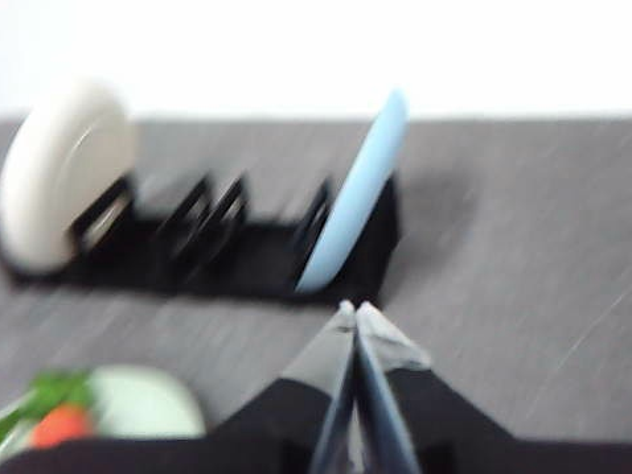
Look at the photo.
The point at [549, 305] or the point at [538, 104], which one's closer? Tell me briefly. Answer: The point at [549, 305], it seems.
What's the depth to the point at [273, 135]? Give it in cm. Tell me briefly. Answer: Close to 85.3 cm.
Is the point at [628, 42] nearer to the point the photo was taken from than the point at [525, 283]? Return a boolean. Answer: False
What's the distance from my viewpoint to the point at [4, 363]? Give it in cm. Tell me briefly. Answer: About 56.9 cm from the camera.
